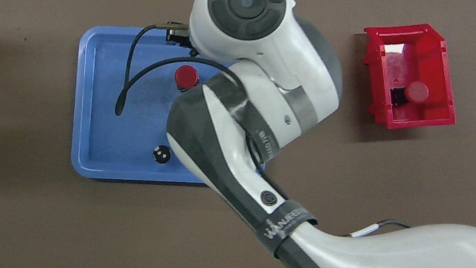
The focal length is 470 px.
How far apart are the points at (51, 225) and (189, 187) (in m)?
0.25
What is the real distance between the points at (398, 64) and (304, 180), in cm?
27.0
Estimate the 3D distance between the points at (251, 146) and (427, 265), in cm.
15.8
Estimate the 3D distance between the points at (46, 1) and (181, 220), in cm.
46.6
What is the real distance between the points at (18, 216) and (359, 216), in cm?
59.7
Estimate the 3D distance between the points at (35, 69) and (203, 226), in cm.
40.9
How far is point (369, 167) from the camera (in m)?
0.84
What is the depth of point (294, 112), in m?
0.43
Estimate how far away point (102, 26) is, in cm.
87.0
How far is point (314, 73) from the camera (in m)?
0.42
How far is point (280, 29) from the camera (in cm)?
39.7
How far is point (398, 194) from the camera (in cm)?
83.7
